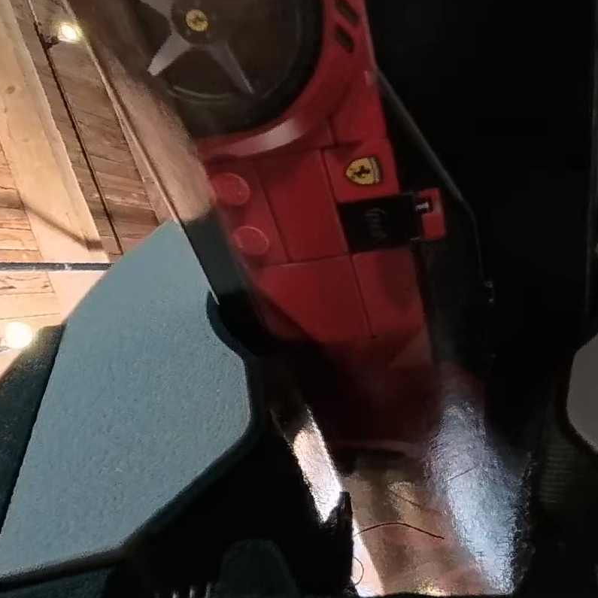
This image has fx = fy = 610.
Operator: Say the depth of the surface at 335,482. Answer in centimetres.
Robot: Roughly 11.2 cm from the viewpoint.
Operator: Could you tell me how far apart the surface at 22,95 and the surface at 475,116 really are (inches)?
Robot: My estimate is 164.6 in.
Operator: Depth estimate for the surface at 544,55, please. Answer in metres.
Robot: I'd say 0.061 m.
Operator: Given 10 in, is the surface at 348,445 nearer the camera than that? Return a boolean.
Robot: true
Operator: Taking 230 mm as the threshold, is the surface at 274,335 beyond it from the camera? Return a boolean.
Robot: false
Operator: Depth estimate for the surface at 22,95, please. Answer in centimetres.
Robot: Estimated at 375.7 cm.
